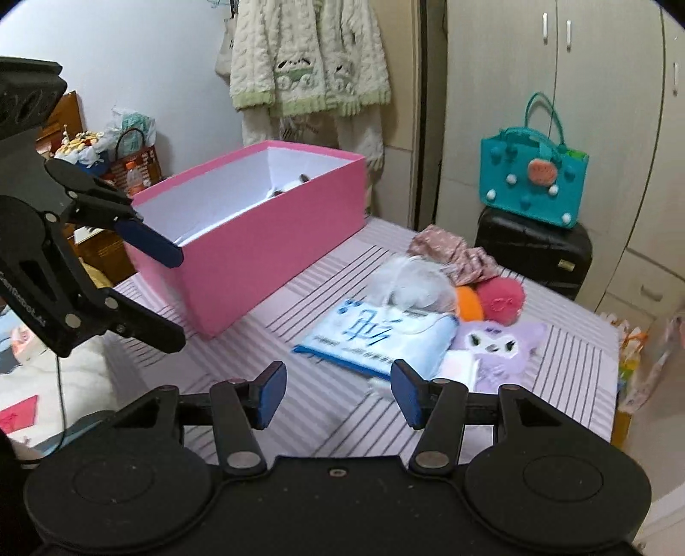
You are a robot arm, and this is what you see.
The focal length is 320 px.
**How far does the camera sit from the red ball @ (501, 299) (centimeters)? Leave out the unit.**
28.3

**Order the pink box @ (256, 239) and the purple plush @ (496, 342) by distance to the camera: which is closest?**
purple plush

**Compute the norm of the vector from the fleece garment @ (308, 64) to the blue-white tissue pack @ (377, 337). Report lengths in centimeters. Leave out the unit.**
91.6

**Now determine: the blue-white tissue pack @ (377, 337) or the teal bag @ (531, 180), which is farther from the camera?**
teal bag

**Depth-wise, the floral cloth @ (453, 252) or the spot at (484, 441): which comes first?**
spot at (484, 441)

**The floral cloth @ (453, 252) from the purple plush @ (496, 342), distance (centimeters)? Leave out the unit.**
10.4

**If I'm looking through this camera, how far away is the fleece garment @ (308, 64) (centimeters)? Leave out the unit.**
78.4

